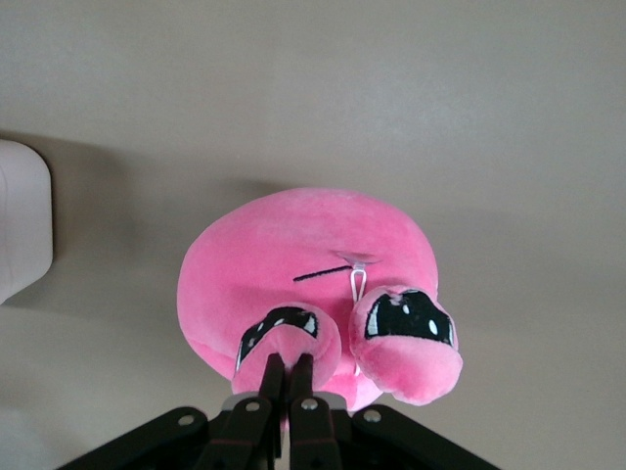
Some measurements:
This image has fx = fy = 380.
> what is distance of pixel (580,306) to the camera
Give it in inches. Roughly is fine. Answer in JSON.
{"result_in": 21}
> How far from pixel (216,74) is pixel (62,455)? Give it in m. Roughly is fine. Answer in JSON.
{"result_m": 0.67}
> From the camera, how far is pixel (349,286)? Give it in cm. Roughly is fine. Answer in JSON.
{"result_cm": 23}
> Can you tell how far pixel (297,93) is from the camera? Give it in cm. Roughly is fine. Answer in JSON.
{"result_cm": 47}
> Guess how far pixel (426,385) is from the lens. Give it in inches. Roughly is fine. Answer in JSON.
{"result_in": 7}
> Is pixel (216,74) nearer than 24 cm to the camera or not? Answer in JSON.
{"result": false}
